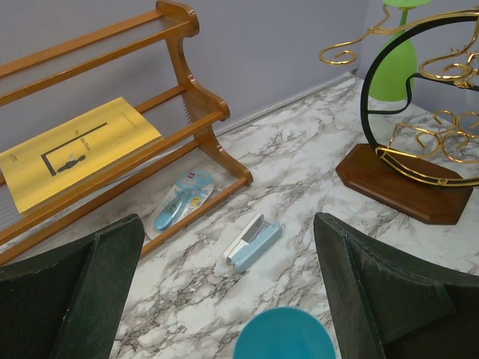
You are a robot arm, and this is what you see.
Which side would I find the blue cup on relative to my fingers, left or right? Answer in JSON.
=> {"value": "right"}
